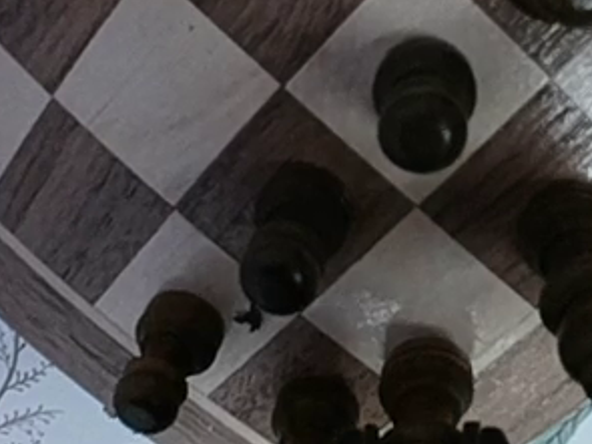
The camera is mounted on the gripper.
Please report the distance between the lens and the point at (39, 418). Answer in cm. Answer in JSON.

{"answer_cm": 19.1}

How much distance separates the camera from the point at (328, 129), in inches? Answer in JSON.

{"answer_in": 4.3}

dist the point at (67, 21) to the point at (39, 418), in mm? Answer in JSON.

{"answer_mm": 128}

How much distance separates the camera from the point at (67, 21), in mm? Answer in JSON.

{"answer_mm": 110}

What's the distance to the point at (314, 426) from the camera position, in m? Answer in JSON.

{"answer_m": 0.123}

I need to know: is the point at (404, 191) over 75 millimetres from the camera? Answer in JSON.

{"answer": true}

